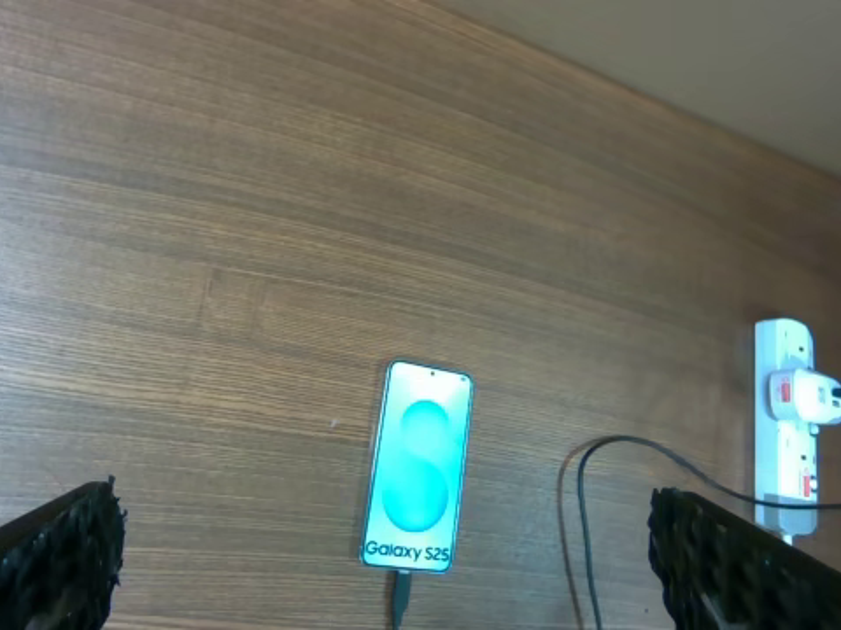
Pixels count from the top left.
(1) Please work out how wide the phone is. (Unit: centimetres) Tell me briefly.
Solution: About 6.9 cm, judging by the image.
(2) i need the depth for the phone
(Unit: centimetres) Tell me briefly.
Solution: 40.4 cm or so.
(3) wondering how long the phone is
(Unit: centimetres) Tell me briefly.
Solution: Best guess, 14.5 cm.
